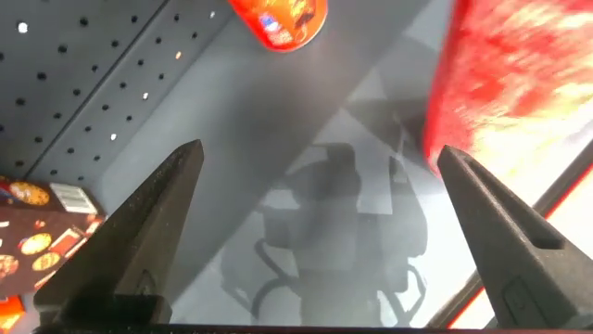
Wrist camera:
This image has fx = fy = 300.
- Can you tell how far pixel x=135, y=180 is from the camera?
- 11.1 in
